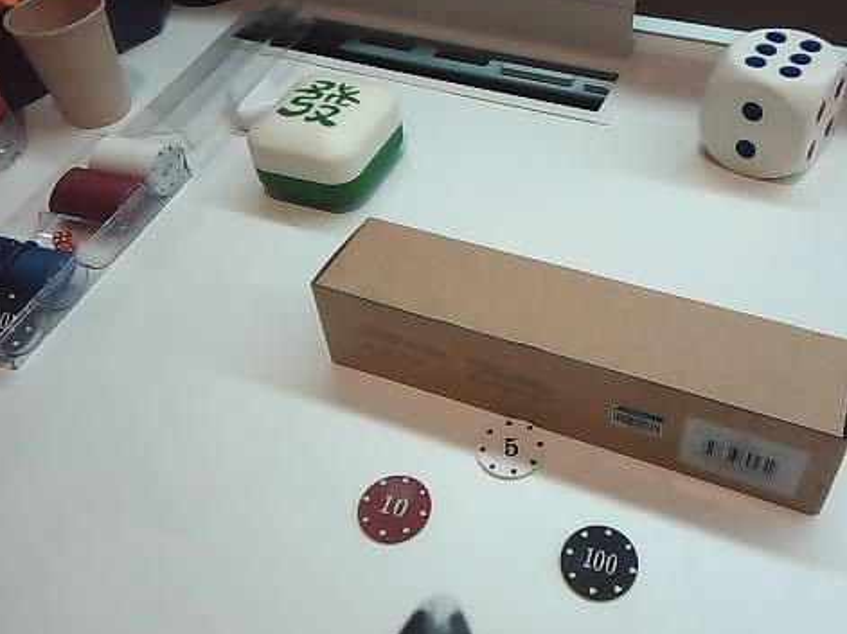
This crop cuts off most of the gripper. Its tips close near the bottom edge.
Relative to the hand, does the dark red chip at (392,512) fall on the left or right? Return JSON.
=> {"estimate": "left"}
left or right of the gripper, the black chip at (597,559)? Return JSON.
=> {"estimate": "right"}
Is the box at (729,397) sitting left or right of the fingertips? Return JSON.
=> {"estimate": "right"}
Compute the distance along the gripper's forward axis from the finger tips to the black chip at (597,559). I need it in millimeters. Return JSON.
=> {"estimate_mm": 220}
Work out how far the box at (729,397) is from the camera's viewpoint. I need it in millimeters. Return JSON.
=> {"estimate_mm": 397}
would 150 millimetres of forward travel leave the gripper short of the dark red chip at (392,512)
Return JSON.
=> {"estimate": true}
